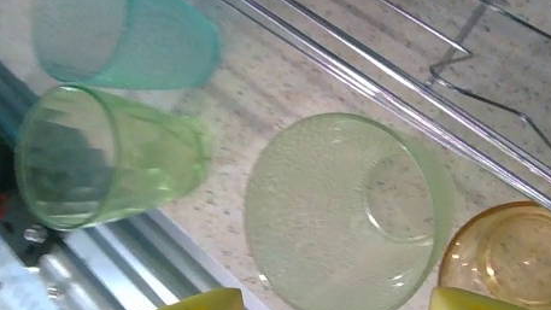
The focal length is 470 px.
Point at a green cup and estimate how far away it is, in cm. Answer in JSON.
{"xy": [103, 156], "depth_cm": 28.0}
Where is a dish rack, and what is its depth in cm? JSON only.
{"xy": [510, 138], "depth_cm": 26.1}
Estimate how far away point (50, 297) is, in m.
0.39
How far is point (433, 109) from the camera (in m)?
0.28
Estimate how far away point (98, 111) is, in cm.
26.4
